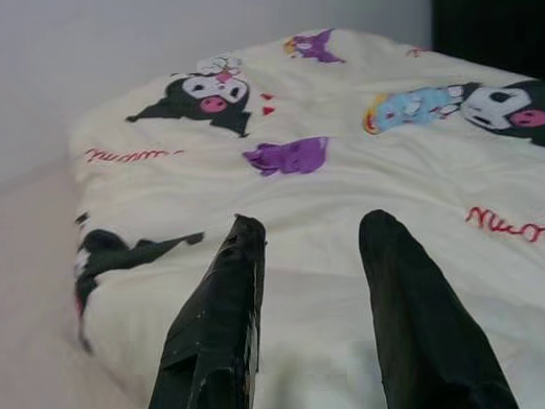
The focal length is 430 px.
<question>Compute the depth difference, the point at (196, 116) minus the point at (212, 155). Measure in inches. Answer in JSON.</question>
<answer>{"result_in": 3.9}</answer>
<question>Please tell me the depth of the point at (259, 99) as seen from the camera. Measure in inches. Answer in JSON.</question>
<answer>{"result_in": 28.0}</answer>
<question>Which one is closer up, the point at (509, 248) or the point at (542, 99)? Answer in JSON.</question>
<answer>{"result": "point at (509, 248)"}</answer>
